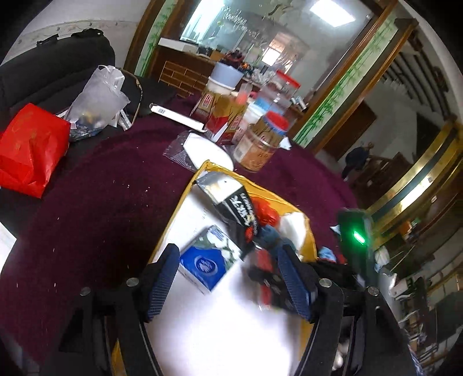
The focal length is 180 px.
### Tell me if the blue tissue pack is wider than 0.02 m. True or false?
True.

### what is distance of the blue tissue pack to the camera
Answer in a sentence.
The blue tissue pack is at a depth of 0.201 m.

